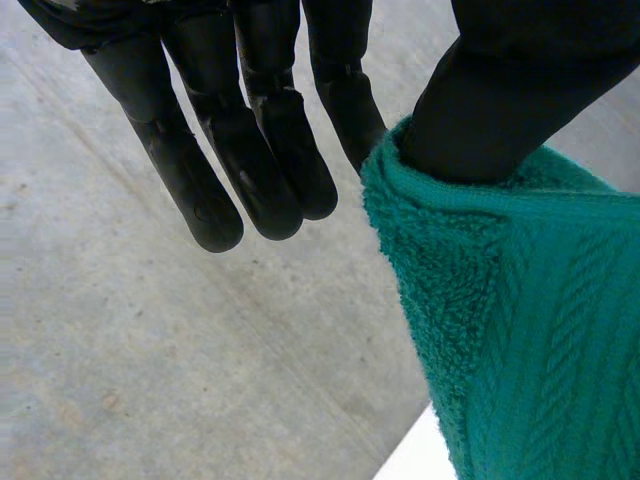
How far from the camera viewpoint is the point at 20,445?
57.6cm

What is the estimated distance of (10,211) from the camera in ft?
2.172

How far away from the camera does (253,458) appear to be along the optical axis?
2.133ft

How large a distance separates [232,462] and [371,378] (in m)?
0.281

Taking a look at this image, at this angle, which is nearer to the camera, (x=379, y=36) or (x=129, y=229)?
(x=129, y=229)

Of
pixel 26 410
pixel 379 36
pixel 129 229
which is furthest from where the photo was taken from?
pixel 379 36

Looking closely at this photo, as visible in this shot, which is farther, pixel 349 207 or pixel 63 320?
pixel 349 207

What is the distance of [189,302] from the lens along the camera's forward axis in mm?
696

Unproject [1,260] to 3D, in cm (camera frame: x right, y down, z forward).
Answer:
(-52.4, 2.8, 63.7)

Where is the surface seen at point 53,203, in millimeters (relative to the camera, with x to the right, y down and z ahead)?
(-470, -70, 684)

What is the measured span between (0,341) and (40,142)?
352 mm

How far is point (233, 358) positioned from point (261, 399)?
86 millimetres

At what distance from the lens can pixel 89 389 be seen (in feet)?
2.028

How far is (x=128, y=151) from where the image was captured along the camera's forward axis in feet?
2.446

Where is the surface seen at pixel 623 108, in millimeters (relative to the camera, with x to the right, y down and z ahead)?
(909, -406, 1170)

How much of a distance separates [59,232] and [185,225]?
0.208 metres

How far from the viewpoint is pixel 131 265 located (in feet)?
2.258

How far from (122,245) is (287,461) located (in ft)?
1.549

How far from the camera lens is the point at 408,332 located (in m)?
0.785

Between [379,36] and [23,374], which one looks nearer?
[23,374]

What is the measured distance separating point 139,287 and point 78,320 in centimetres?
10.5

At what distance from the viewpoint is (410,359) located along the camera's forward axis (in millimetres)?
769

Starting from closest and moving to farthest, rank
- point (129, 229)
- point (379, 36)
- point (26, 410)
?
1. point (26, 410)
2. point (129, 229)
3. point (379, 36)
